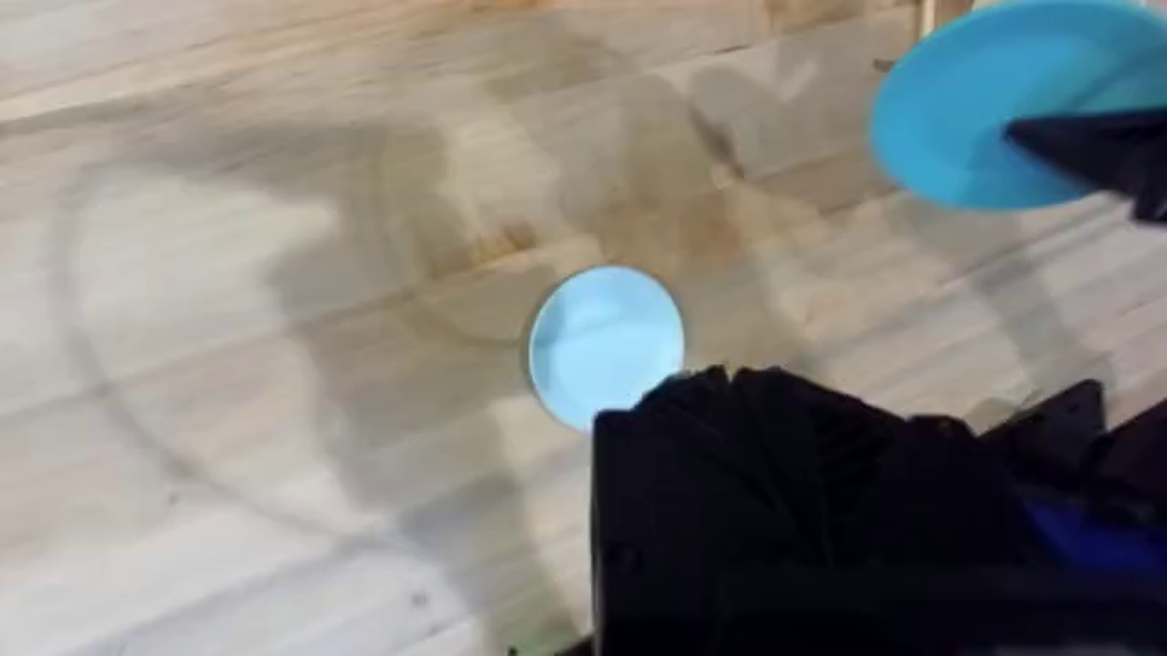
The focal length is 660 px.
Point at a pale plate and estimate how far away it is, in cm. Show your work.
Pixel: (606, 341)
Endpoints: (532, 389), (669, 291)
Apparent size = √((669 - 532)² + (389 - 291)²) = 168 px
True size ≈ 11.7 cm
Depth = focal length × true size / apparent size = 660 × 11.7 / 168 = 46.0 cm
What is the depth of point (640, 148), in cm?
44.8
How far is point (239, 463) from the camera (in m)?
0.388
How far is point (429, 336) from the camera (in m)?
0.417
